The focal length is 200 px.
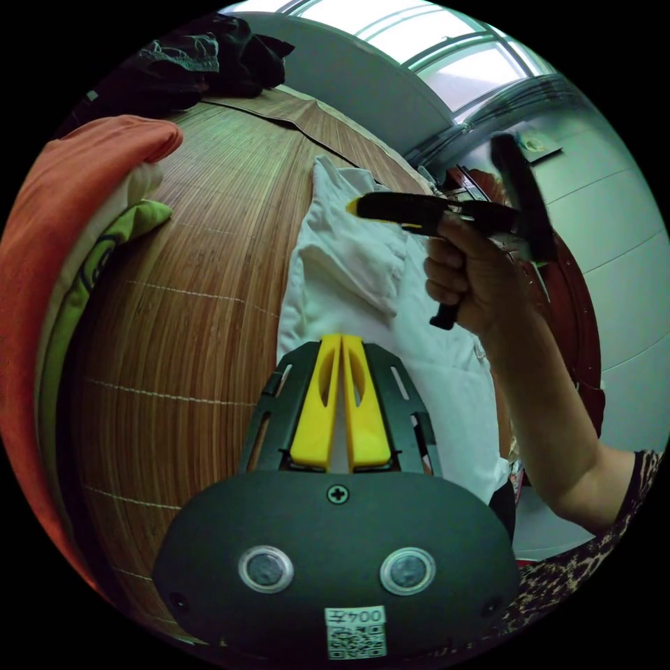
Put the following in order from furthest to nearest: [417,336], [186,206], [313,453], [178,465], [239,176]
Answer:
1. [417,336]
2. [239,176]
3. [186,206]
4. [178,465]
5. [313,453]

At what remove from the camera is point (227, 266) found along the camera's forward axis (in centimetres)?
15.1

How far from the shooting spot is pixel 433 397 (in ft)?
0.935

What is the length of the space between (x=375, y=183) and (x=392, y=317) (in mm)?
380

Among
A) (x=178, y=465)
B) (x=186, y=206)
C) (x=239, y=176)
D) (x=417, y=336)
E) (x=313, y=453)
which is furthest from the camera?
(x=417, y=336)

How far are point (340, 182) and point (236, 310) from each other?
344 millimetres

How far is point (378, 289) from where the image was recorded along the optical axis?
10.15 inches

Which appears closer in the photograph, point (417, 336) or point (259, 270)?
point (259, 270)

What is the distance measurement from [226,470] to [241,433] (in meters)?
0.029

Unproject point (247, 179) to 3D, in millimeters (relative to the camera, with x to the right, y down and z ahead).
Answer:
(-117, -211, 190)

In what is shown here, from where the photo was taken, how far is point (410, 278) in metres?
0.356

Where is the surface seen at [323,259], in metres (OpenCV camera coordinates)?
(-0.015, -0.092, 0.213)

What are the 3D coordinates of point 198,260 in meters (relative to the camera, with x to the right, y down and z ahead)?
(-0.119, -0.069, 0.137)

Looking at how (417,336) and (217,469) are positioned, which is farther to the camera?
(417,336)

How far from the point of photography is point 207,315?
13.1 centimetres

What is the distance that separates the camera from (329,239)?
0.238 meters

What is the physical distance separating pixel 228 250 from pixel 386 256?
0.761 ft

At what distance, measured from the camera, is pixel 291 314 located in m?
0.169

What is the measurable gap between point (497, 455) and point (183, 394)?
766 millimetres

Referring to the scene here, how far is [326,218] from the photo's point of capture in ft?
0.788

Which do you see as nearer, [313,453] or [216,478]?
[313,453]

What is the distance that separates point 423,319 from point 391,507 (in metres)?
0.340

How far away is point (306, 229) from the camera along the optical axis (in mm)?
213
